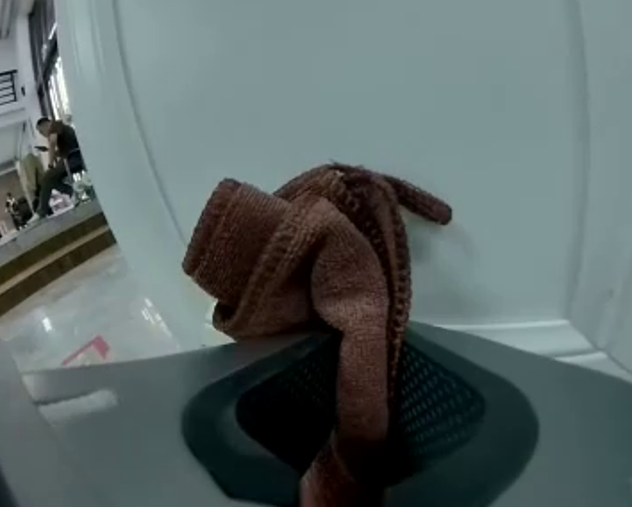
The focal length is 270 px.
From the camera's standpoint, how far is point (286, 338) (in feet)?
0.322

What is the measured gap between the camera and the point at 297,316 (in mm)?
104

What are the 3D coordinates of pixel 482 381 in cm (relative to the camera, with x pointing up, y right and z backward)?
(-3.6, 4.2, -6.3)

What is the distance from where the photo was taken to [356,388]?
96 mm

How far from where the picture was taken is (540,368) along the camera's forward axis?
60mm

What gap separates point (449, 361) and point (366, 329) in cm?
2.8

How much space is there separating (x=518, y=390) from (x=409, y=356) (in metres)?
0.040

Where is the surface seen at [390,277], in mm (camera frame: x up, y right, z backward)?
(-9, 24, -90)

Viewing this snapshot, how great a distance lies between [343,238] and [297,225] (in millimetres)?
16

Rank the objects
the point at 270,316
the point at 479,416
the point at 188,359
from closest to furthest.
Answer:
the point at 479,416 < the point at 188,359 < the point at 270,316

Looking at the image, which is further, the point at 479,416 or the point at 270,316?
the point at 270,316

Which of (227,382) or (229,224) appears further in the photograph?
(229,224)

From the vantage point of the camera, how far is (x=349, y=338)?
0.302 feet

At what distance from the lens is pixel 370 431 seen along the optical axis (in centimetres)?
9.7

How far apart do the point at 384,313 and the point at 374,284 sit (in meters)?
0.010

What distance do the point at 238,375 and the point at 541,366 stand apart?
83 mm

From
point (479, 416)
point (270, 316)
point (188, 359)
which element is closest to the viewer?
point (479, 416)

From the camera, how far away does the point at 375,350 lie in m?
0.092

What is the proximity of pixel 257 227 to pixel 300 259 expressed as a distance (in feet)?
0.060

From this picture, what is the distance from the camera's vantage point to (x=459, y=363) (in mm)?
72

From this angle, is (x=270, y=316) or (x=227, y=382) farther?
(x=270, y=316)

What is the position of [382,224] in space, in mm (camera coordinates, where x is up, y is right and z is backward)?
(10, 22, -88)

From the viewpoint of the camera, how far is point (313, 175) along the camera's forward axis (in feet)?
0.311
